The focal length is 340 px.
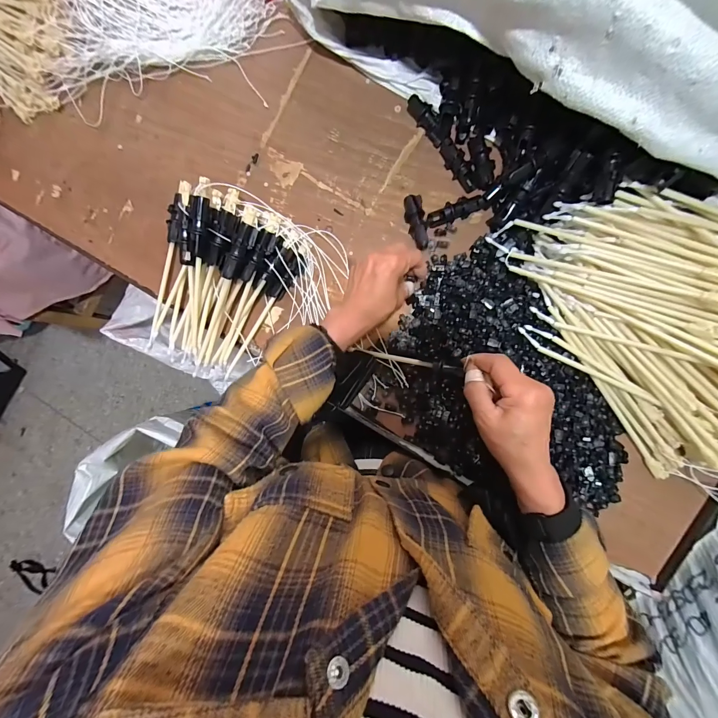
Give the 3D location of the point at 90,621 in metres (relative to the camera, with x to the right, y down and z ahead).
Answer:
(-0.125, 0.123, 0.158)

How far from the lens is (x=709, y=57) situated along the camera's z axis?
245 millimetres

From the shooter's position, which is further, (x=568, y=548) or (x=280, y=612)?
(x=568, y=548)

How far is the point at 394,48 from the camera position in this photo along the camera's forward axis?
0.426 m

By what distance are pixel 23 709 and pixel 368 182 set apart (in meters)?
0.504

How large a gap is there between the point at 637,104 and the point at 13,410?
1.827 metres

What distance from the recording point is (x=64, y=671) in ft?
0.443

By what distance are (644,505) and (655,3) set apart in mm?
461

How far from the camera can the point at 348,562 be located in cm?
20.0

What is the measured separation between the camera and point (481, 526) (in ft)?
0.916

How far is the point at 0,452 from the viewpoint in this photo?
1.251 meters

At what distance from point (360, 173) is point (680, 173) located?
334 mm

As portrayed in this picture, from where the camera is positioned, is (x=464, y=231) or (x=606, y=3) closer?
(x=606, y=3)

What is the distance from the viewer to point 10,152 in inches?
20.41

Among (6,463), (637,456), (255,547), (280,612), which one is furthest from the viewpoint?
(6,463)

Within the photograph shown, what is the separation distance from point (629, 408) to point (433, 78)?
46.8cm

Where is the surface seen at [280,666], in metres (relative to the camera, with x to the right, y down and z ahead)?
(-0.035, 0.139, 0.153)

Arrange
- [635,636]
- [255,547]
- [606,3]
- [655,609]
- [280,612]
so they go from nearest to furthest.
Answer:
[280,612] → [255,547] → [606,3] → [635,636] → [655,609]

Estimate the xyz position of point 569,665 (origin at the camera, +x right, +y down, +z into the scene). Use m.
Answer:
(0.138, 0.200, 0.220)

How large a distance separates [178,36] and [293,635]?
0.681m

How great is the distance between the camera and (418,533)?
0.252 m

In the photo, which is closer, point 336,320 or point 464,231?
point 336,320

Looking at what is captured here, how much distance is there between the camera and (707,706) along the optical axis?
0.374 meters
